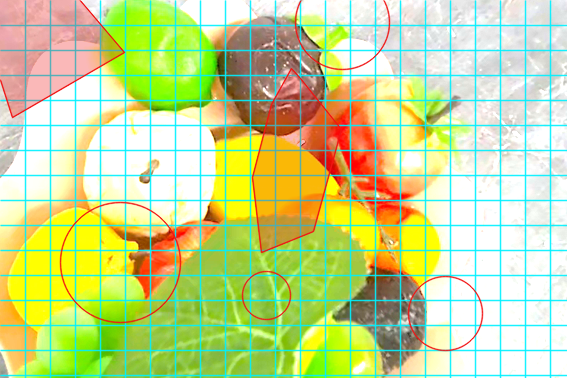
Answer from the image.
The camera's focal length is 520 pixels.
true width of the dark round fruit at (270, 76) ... 53mm
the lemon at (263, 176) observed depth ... 261mm
